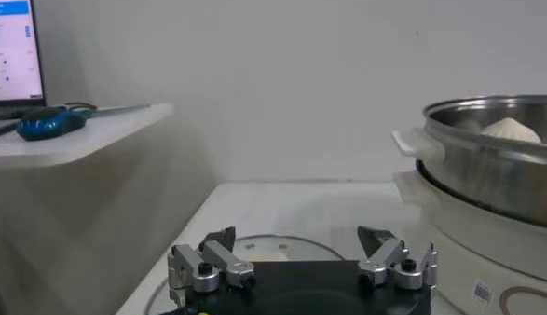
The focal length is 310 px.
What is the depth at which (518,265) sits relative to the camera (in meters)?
0.274

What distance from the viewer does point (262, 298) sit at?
5.75 inches

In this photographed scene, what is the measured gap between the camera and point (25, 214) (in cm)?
90.4

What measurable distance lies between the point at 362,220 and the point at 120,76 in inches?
24.74

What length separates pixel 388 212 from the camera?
0.581 m

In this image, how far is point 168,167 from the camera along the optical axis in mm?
789

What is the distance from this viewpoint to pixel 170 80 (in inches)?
28.08

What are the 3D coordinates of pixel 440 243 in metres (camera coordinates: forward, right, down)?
(0.353, 0.197, 0.102)

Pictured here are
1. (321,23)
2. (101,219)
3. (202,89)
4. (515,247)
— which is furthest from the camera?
(101,219)

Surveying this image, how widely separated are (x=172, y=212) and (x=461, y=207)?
2.326ft

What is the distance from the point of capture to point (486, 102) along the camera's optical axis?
1.468ft

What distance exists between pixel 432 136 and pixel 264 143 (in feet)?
1.444

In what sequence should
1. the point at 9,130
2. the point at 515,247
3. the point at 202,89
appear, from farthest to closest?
the point at 202,89, the point at 9,130, the point at 515,247

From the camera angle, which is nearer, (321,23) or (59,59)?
(321,23)

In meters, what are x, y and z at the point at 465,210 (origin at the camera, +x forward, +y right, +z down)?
(0.303, 0.195, 0.053)

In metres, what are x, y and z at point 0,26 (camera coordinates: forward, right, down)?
(0.660, -0.576, -0.276)

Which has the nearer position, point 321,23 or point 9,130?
point 9,130

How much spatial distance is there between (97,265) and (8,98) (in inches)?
20.75

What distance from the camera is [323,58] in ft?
2.121

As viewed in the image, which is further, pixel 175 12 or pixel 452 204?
pixel 175 12

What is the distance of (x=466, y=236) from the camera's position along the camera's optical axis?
31.2 centimetres

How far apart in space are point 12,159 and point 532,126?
68.8cm

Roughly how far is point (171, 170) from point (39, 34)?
1.415 feet
